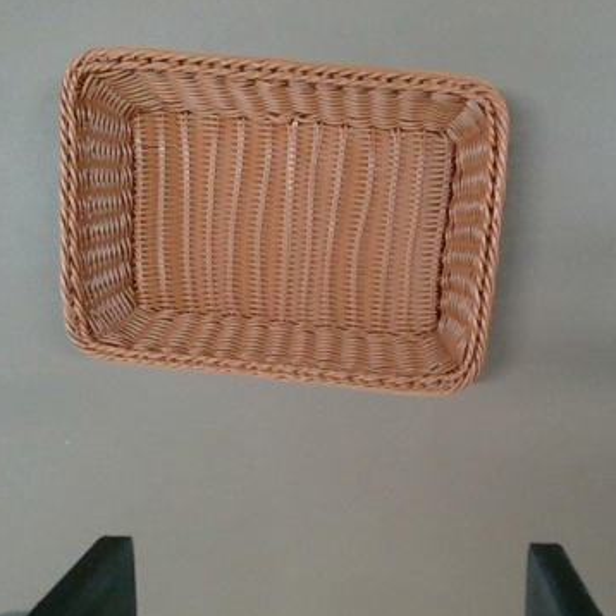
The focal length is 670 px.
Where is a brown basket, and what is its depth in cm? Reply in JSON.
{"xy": [274, 217], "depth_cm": 57.6}
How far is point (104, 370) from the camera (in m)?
0.614
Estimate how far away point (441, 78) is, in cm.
49.2
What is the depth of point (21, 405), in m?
0.626
